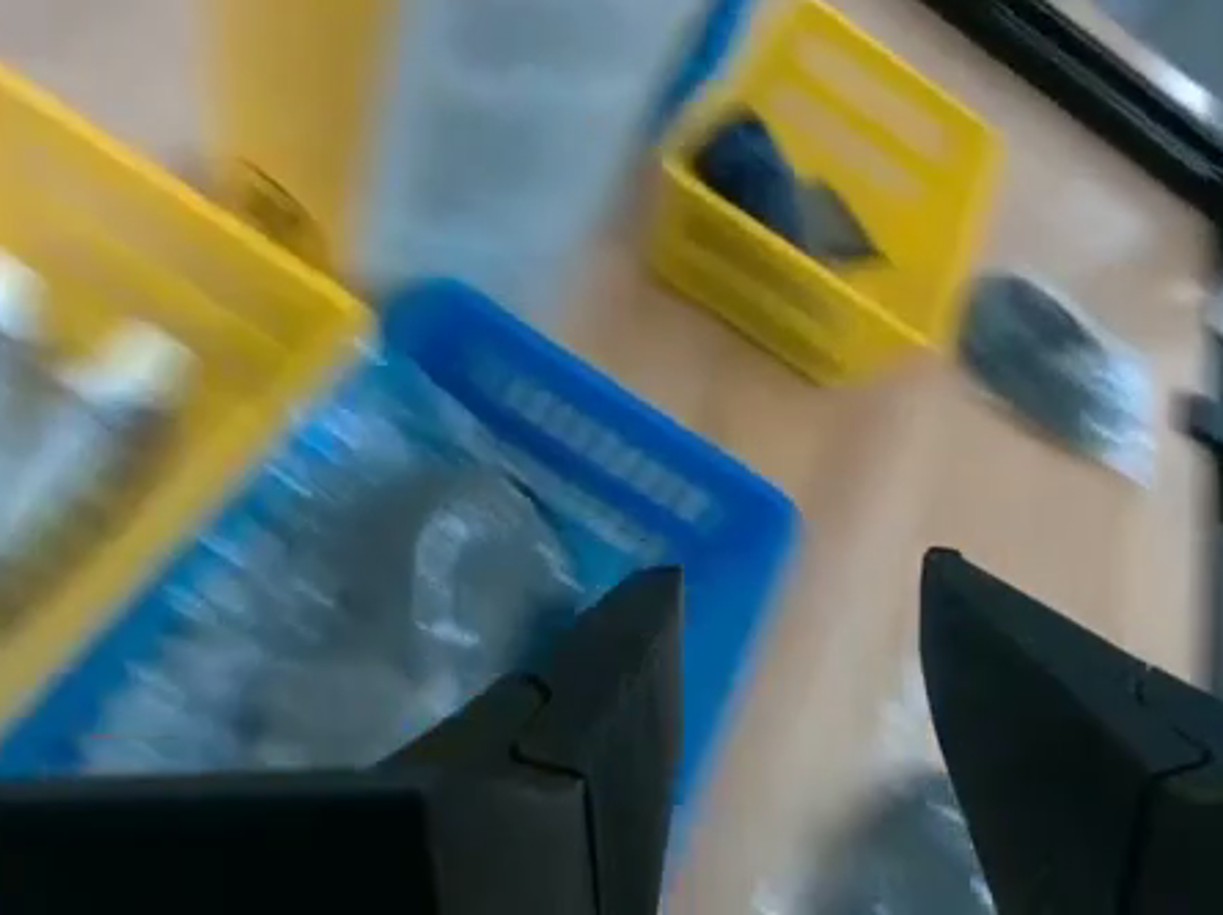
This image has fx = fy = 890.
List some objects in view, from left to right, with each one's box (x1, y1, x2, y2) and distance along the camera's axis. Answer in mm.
1. clear plastic bag: [80, 360, 588, 772], 195 mm
2. black plastic part: [693, 110, 805, 247], 288 mm
3. clear plastic bag: [753, 662, 995, 915], 263 mm
4. black plastic part: [797, 181, 882, 269], 375 mm
5. clear plastic bag: [959, 275, 1154, 484], 409 mm

